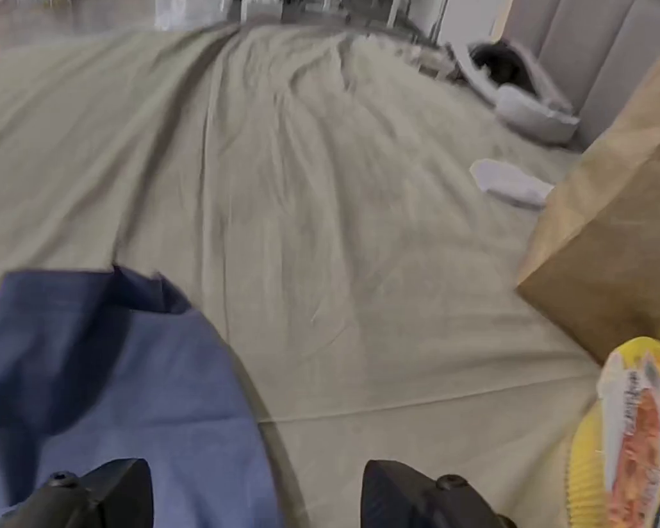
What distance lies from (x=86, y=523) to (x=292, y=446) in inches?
4.91

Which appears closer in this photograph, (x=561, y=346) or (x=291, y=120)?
(x=561, y=346)

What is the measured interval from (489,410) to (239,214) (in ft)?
0.708

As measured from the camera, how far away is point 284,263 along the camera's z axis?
9.42 inches

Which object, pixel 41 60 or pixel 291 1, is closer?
pixel 41 60

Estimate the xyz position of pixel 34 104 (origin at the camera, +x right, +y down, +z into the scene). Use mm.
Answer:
(-362, -226, 337)

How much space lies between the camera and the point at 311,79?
0.462 m

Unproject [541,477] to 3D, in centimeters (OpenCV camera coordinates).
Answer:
(14.2, 12.5, 18.3)

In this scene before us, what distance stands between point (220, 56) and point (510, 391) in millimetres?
549

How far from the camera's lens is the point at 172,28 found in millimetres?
591

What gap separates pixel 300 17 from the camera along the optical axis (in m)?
2.827

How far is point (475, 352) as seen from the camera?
0.753 feet

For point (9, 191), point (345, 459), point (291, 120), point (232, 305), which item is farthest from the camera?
point (291, 120)

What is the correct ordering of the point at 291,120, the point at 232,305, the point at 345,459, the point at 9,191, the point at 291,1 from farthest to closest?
1. the point at 291,1
2. the point at 291,120
3. the point at 9,191
4. the point at 232,305
5. the point at 345,459

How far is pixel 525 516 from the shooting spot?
0.540ft

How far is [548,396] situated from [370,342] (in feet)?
0.462

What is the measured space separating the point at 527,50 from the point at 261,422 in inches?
28.39

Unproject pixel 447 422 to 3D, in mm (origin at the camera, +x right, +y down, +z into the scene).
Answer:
(71, 88, 193)

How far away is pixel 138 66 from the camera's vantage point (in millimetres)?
432

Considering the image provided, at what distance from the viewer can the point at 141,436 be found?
14.5 cm

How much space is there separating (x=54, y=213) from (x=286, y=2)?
357.3cm

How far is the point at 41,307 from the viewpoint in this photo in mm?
152
